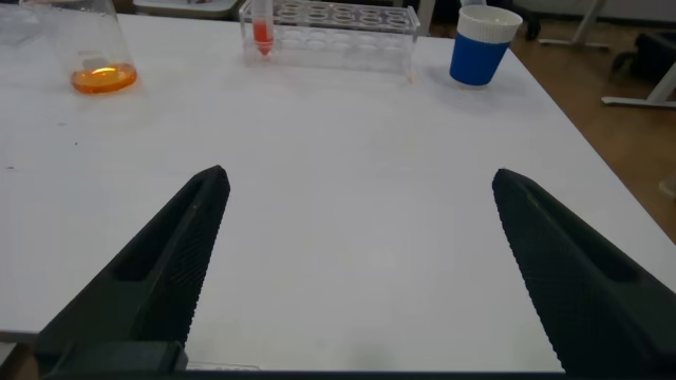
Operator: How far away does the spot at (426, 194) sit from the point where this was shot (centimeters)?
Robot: It's roughly 32.9 centimeters from the lens.
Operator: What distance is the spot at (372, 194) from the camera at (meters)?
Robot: I'd estimate 0.324 meters.
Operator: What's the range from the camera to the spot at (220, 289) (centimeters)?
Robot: It's about 24.5 centimeters away.
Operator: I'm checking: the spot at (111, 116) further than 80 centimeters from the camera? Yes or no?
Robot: no
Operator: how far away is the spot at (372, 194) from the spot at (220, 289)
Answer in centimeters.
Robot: Roughly 15.7 centimeters.
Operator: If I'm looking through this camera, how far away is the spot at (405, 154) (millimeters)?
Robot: About 370 millimeters from the camera.
